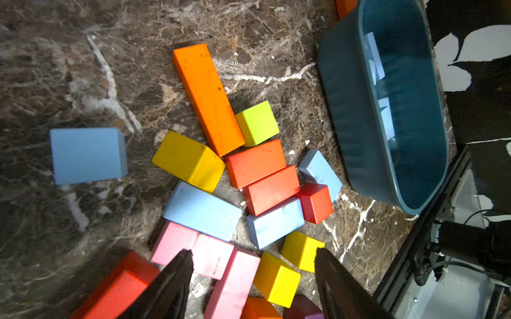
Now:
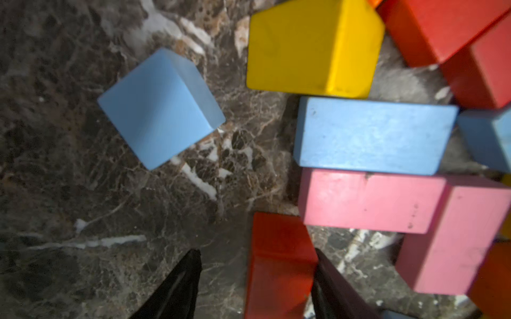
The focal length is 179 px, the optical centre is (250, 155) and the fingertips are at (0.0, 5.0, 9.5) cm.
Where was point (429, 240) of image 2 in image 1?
[222, 285]
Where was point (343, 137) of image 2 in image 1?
[192, 207]
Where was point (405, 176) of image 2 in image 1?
[216, 239]
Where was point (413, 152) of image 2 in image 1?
[222, 226]
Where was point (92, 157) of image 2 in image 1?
out of view
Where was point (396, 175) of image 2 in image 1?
[212, 237]
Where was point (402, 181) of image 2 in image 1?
[214, 242]
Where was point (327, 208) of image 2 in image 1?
[171, 250]
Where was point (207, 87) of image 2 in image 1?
[125, 150]
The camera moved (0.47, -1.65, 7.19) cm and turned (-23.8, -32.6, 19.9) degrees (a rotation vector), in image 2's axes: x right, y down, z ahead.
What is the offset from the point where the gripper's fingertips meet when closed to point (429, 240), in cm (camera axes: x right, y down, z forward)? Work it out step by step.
Match in image 1: (222, 285)
Lens distortion: small
Without the rotation = (222, 285) rotated by (23.8, 32.6, -19.9) degrees = (356, 187)
Disparity in x = 356 - 429 = -73 px
Pixels from centre = 356 - 250 = 106 px
Depth = (focal length * move right - pixels from centre * move ahead) / disparity = (179 * 0.47 - 106 * 7.19) / (-73) = (84.13 - 762.14) / (-73) = -678.01 / (-73) = 9.3 cm
Right of the camera ≈ 9.3 cm
Down from the camera ≈ 4.2 cm
Offset = (right, down, depth) - fingertips = (9.3, 4.2, 9.3) - (0.0, 5.0, 9.5) = (9.3, -0.8, -0.2) cm
Would closing now pinch that exact spot? no
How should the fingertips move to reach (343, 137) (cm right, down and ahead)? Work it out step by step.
Match in image 1: (192, 207)
Lens distortion: small
Without the rotation = (192, 207) rotated by (23.8, 32.6, -19.9) degrees = (304, 129)
Disparity in x = 304 - 343 = -39 px
Pixels from centre = 304 - 250 = 54 px
Depth = (focal length * move right - pixels from centre * move ahead) / disparity = (179 * 0.47 - 54 * 7.19) / (-39) = (84.13 - 388.26) / (-39) = -304.13 / (-39) = 7.8 cm
Right of the camera = (x - centre x) * depth / focal length = (343 - 250) * 7.8 / 179 = 4.1 cm
Down from the camera = (y - centre y) * depth / focal length = (137 - 155) * 7.8 / 179 = -0.8 cm
Offset = (right, down, depth) - fingertips = (4.1, -0.8, 7.8) - (0.0, 5.0, 9.5) = (4.1, -5.8, -1.7) cm
Would closing now pinch that exact spot? no
